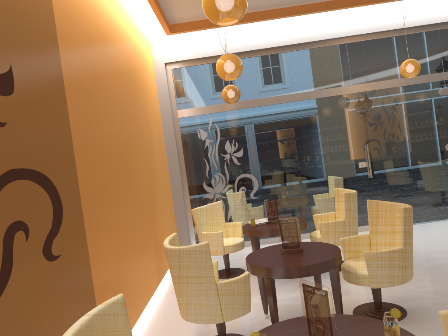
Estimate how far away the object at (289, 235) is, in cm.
360.5
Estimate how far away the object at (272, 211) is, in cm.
530.7
